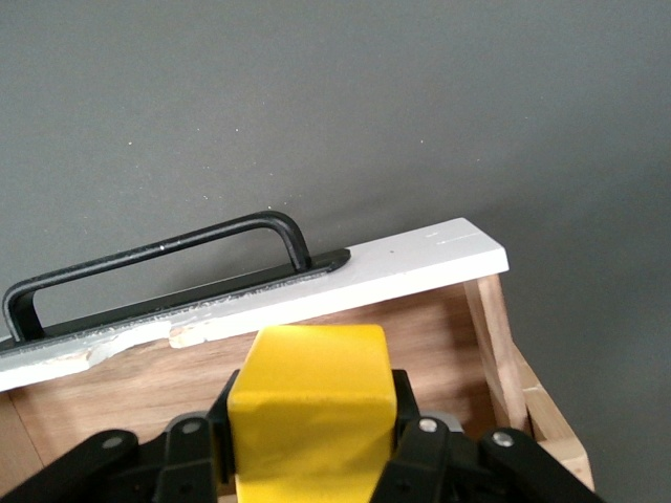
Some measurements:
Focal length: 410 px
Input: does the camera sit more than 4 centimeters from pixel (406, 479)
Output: Yes.
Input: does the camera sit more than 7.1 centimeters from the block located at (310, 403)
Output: Yes.
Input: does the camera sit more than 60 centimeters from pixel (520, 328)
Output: No.
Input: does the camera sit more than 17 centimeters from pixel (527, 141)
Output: Yes.
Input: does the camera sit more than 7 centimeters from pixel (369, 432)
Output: Yes.
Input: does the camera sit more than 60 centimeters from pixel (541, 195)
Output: No.
